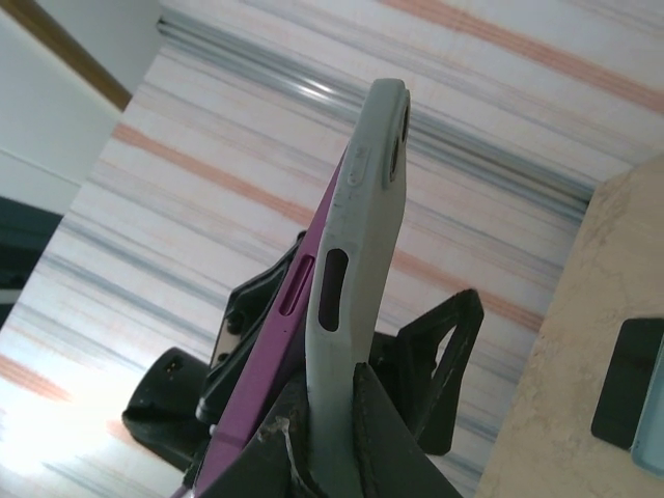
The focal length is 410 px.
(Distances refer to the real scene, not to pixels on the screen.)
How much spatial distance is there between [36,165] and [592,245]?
7.746ft

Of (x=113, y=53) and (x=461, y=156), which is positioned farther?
(x=113, y=53)

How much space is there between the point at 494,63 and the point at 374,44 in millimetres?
195

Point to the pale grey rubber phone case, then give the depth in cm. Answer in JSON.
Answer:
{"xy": [358, 260], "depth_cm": 9.0}

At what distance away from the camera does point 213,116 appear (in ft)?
2.84

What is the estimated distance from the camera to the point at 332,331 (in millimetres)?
84

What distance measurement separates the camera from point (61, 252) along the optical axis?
0.84 metres

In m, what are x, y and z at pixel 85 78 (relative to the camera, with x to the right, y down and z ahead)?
(-1.262, -0.870, 2.095)

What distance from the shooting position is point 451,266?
2.624ft

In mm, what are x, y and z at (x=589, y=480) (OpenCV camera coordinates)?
(289, 261, 451)

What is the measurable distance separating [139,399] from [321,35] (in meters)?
0.66

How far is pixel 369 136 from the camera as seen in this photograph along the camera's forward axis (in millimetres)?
106

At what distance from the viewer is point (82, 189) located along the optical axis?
0.85 meters

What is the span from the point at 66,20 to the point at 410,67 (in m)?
1.95

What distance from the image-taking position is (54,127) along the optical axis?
2046 millimetres

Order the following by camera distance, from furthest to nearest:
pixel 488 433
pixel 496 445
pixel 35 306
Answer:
1. pixel 35 306
2. pixel 488 433
3. pixel 496 445

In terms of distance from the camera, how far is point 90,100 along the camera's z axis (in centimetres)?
218.8

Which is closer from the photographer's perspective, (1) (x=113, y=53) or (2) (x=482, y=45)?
(2) (x=482, y=45)
